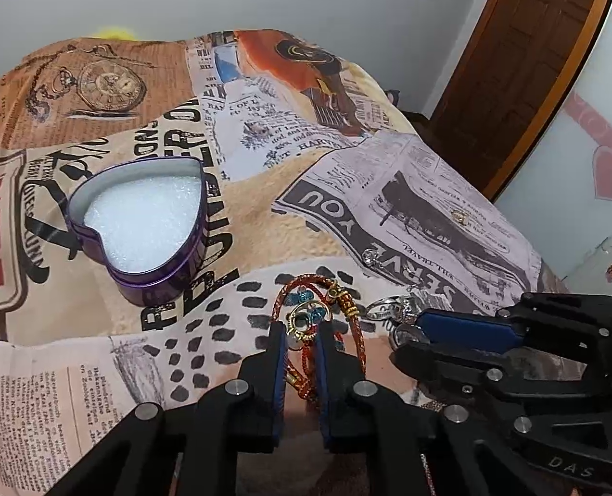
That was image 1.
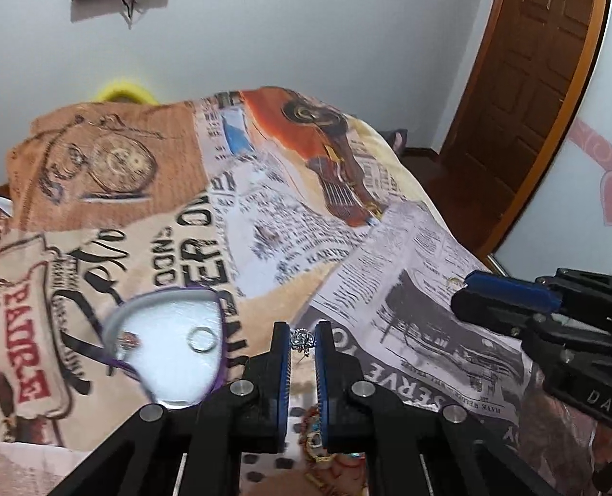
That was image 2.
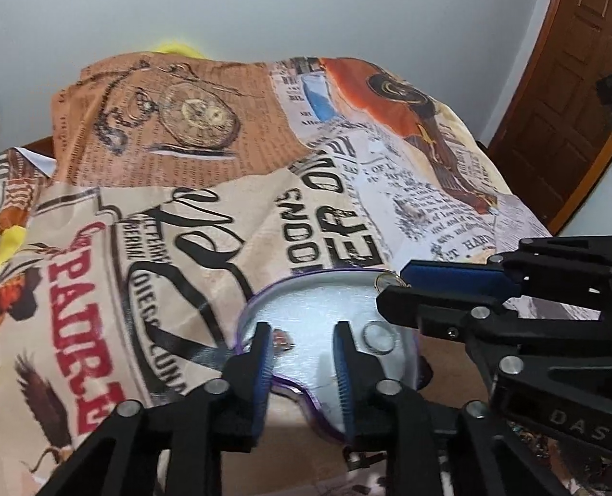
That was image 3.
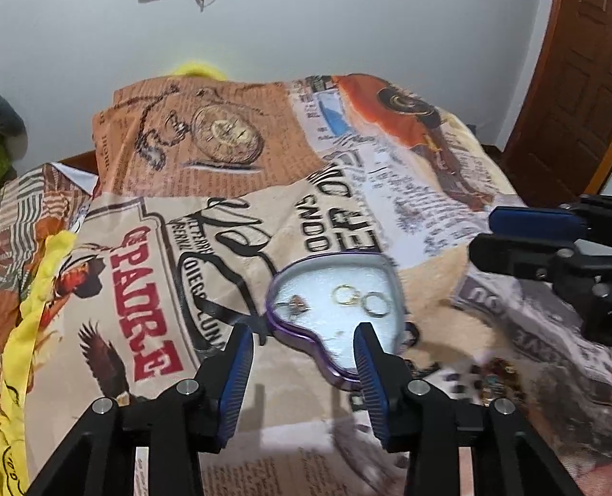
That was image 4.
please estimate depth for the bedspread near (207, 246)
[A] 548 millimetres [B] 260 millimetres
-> B
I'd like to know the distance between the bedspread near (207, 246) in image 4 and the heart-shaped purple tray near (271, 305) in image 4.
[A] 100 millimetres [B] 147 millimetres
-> A
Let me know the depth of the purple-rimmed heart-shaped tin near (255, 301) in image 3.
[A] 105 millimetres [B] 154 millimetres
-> B
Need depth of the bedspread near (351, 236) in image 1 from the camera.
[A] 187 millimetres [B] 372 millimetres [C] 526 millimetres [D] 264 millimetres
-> A
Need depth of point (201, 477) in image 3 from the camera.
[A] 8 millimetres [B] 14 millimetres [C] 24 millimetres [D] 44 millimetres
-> D
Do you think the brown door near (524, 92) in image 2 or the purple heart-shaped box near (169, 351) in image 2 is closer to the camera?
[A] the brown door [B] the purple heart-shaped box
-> B
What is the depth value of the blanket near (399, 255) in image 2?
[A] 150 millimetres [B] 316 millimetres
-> B
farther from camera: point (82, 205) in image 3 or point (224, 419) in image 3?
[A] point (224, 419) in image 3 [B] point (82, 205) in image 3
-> B
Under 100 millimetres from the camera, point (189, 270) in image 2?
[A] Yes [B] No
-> B
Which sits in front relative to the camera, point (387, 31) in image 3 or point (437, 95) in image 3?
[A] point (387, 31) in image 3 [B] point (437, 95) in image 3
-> A
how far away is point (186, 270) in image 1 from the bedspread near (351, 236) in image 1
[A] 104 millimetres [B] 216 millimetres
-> A
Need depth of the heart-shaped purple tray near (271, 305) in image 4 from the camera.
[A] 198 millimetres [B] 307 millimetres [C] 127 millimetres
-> A
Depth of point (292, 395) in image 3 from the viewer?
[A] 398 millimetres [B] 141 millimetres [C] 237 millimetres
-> B
